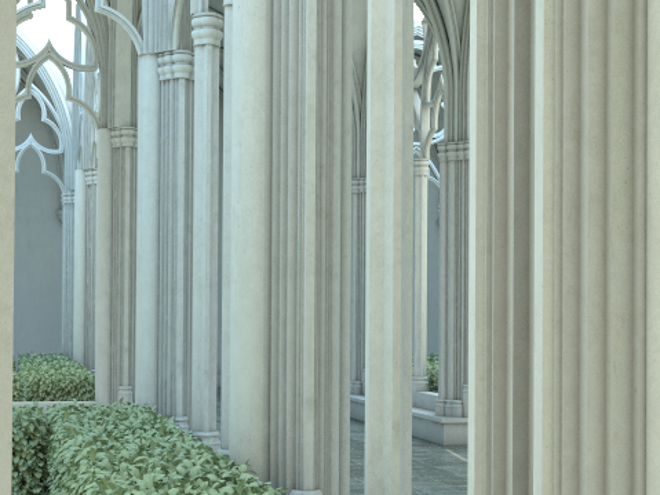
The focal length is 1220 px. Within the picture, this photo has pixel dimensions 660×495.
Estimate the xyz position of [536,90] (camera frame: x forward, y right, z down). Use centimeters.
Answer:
(295, 49, -37)

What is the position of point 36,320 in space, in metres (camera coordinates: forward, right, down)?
(27.52, -6.69, 1.66)

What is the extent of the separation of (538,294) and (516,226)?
1.21 ft

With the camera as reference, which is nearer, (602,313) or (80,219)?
(602,313)

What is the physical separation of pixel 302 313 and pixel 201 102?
3.62m

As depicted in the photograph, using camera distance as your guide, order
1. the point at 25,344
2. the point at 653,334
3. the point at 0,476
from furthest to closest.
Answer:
1. the point at 25,344
2. the point at 653,334
3. the point at 0,476

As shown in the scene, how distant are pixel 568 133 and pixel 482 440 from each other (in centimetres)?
88

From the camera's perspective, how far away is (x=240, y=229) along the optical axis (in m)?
6.56

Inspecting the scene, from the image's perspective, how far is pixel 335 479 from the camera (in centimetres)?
657

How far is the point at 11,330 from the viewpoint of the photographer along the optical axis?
2561 millimetres

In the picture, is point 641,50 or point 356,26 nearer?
point 641,50

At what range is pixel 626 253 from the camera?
2.83 meters

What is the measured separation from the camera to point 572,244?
113 inches

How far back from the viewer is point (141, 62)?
438 inches

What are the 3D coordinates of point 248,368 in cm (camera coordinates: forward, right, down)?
(650, -44, 65)

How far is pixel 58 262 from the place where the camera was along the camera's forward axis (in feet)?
91.0

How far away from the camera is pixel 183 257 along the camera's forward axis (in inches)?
428

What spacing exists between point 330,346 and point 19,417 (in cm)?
409

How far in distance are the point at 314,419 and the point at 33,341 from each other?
2217 centimetres

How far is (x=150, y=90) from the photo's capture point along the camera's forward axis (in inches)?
435

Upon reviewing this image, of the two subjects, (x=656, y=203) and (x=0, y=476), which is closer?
(x=0, y=476)

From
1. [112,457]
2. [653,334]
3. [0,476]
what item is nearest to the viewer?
[0,476]

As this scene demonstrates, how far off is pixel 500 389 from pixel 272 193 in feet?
11.3
